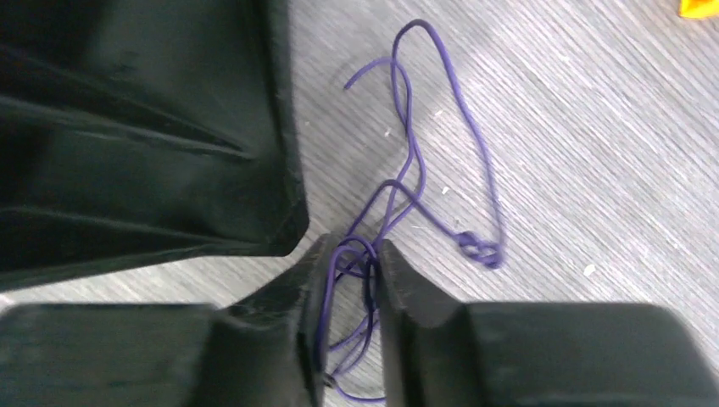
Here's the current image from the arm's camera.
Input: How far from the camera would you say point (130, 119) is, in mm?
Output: Roughly 65 mm
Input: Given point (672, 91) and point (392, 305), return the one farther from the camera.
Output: Point (672, 91)
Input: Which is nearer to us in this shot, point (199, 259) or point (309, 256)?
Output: Point (309, 256)
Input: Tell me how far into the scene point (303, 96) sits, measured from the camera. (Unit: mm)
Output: Roughly 146 mm
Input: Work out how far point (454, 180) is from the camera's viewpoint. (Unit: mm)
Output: Roughly 157 mm
